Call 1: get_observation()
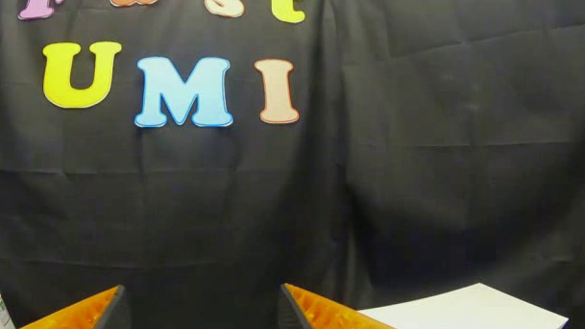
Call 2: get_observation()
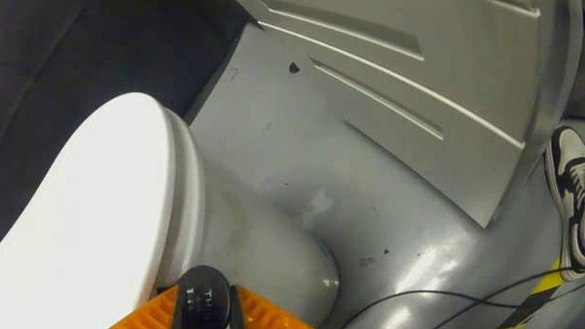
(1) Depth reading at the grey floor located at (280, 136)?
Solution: 90 centimetres
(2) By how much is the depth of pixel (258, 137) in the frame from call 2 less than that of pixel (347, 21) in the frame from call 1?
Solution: 30 centimetres
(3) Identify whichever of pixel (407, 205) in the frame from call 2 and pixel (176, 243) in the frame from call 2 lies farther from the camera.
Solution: pixel (407, 205) in the frame from call 2
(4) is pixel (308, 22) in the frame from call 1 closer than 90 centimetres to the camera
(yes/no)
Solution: no
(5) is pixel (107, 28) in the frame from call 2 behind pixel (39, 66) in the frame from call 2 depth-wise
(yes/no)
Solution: yes
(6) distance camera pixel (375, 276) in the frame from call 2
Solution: 57 centimetres
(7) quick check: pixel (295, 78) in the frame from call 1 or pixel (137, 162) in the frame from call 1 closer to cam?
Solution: pixel (137, 162) in the frame from call 1
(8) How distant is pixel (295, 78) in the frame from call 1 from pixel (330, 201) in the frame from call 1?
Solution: 60 centimetres
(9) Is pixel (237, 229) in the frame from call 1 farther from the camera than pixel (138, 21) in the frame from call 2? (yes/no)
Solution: yes
